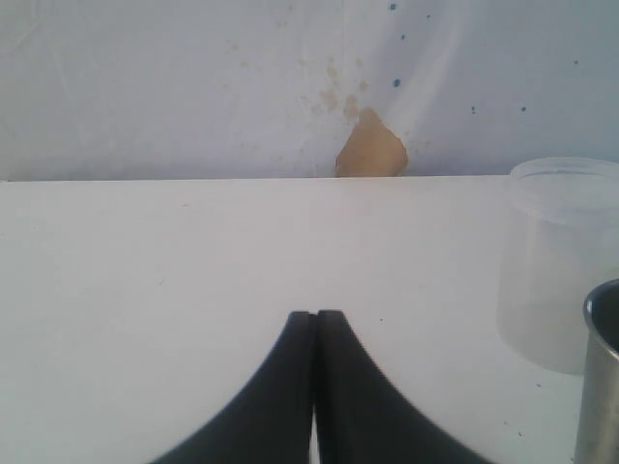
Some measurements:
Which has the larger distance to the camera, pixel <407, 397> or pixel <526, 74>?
Pixel <526, 74>

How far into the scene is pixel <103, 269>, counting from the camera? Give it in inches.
20.3 in

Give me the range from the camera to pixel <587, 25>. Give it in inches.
25.3 in

